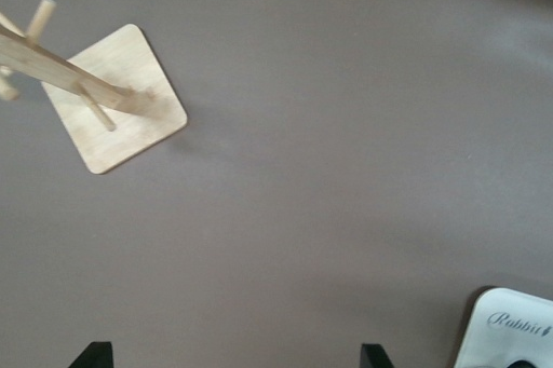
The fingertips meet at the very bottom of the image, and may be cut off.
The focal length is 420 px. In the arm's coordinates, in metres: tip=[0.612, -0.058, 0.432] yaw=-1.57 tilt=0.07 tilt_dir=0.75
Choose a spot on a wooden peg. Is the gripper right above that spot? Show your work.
Wooden peg: pixel (5, 91)
Where the gripper would land: (271, 241)
Offset right in the image ≈ -0.157 m
Offset up in the image ≈ 0.137 m
Image right, in the arm's axes = (cos(yaw), sin(yaw)) = (cos(-1.57), sin(-1.57)) = (0.001, -1.000)
Image up, in the arm's axes = (-sin(yaw), cos(yaw)) = (1.000, 0.001)
Move = offset right * image right + offset up * image up = -0.157 * (0.001, -1.000) + 0.137 * (1.000, 0.001) = (0.137, 0.157) m
Target = tip + move = (0.612, -0.058) + (0.137, 0.157) = (0.749, 0.099) m
Distance to move = sqrt(0.137^2 + 0.157^2) = 0.208 m
Lined up (within 0.02 m)? 0.208 >= 0.02, so no
